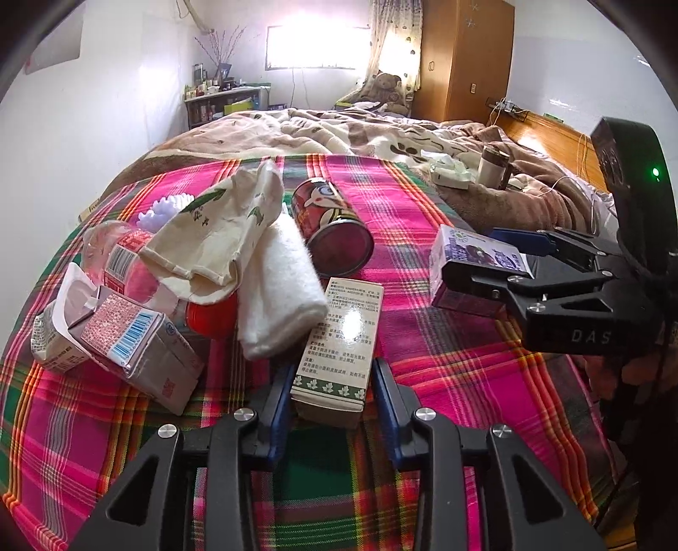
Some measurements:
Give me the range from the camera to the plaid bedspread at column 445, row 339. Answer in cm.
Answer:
About 16.1 cm
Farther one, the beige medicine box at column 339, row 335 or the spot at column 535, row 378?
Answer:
The spot at column 535, row 378
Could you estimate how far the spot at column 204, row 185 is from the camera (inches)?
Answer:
About 12.4 in
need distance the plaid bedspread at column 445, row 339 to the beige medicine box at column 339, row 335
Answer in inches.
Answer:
About 3.4 in
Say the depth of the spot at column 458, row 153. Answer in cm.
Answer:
About 72.3 cm
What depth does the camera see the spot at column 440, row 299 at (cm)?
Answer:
About 16.1 cm
